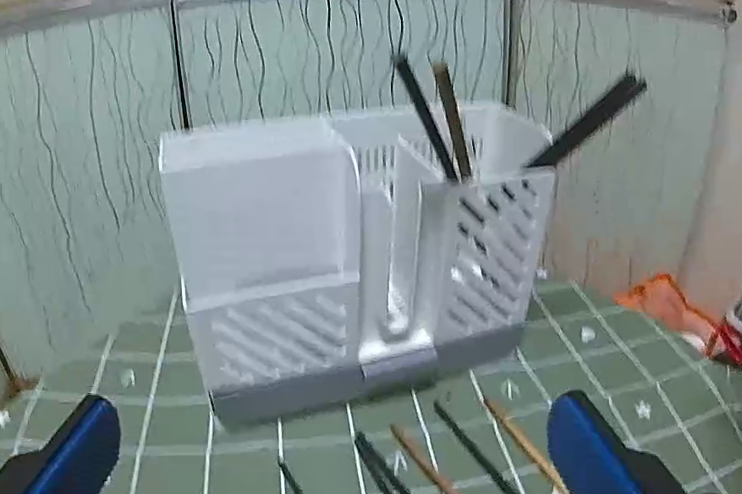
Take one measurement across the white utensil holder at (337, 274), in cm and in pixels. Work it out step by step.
Physical size ≈ 18.6 cm
Edges: (349, 114), (389, 388)
Apparent size = sqrt((389 - 349)^2 + (388 - 114)^2) = 277 px
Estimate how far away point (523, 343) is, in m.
0.409
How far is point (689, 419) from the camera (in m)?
0.311
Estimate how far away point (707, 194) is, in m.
0.769
